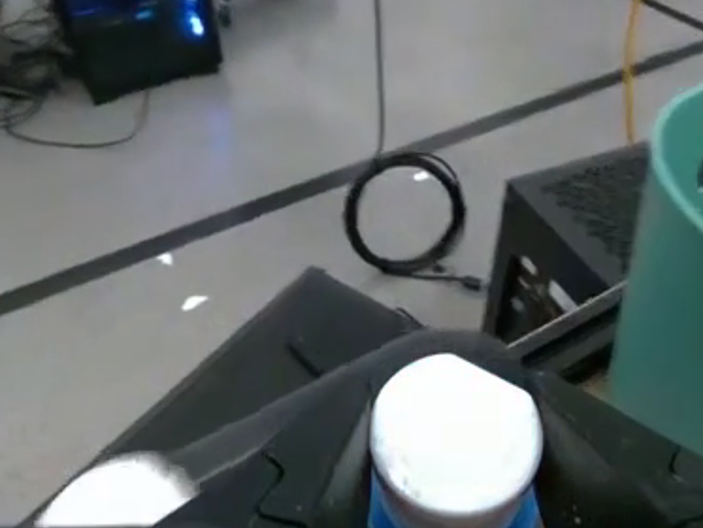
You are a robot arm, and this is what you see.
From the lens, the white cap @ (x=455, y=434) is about 0.09 metres away.
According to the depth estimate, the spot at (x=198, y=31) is 2.10 metres from the camera.
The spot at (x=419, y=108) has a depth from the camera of 1.98 metres.
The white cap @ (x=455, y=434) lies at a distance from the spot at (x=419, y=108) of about 1.97 metres.
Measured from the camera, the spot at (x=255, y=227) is 1.61 metres away.
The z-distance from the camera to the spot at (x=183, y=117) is 1.99 metres.
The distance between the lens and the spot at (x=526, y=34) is 2.31 metres.
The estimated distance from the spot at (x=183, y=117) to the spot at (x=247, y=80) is 0.29 metres.
